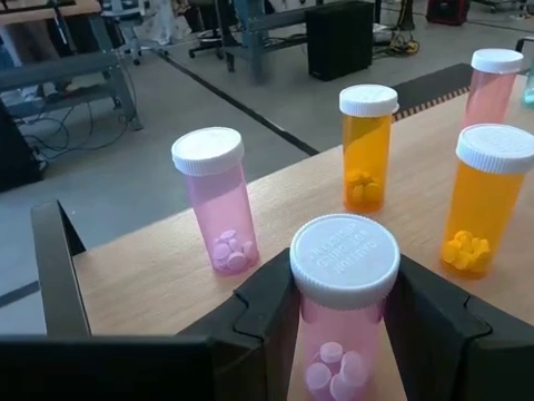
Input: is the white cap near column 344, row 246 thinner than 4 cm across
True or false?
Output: True
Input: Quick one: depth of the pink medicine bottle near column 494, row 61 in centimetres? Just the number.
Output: 20.0
